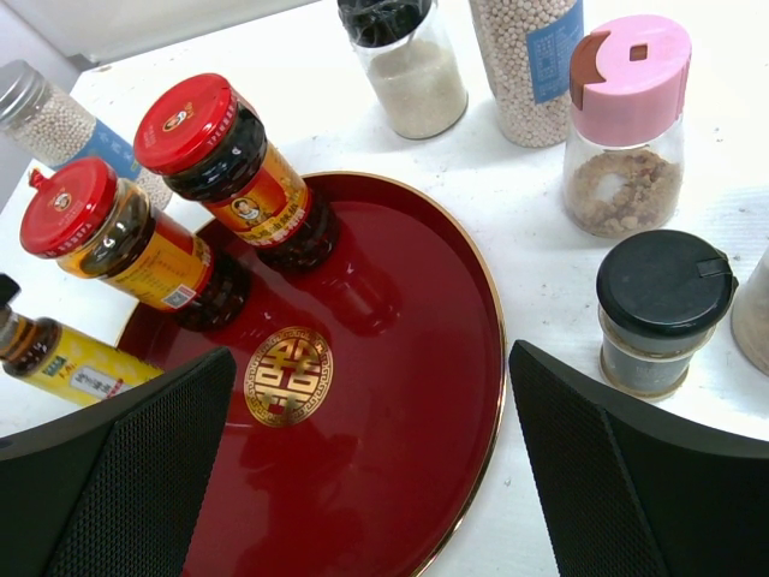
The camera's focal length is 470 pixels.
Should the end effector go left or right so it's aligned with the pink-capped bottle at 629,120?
Right.
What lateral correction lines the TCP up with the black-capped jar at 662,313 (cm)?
Right: 9.6cm.
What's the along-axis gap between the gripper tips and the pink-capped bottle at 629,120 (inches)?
About 4.2in.
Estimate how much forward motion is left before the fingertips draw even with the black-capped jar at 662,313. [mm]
About 12mm.
